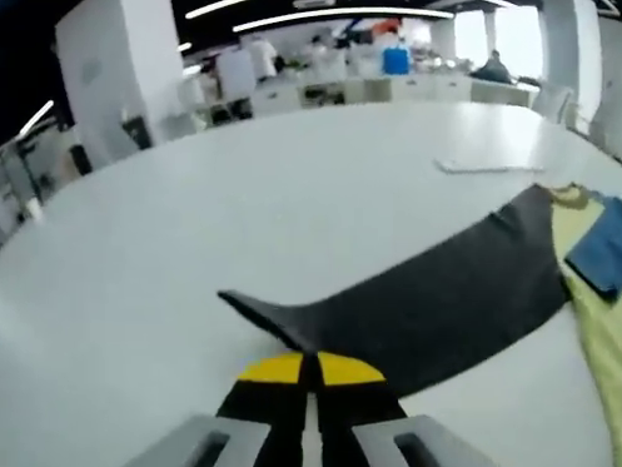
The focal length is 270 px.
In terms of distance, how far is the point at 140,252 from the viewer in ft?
1.050

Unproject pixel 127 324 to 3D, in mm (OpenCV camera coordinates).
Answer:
(-190, 93, 215)

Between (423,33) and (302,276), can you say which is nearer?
(302,276)

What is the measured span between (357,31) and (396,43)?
88.0 centimetres

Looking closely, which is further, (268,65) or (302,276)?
(268,65)

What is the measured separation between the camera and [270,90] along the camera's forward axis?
1.947 meters

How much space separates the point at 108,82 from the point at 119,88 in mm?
170

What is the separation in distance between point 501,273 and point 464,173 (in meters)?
0.225

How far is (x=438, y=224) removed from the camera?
0.272m

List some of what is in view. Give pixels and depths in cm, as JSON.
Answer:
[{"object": "white tabletop", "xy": [210, 210], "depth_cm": 37.5}, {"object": "dark sleeve", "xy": [448, 298], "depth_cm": 18.8}]

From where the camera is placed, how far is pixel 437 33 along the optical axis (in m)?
4.002

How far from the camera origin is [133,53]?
5.195 ft

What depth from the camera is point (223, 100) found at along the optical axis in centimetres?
199.5

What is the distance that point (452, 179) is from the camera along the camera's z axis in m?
0.350

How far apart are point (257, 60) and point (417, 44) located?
3431 mm

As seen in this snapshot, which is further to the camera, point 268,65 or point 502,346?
point 268,65

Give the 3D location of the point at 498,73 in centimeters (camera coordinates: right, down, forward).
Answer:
(200.0, -172.5, 191.5)

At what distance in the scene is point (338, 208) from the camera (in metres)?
0.326
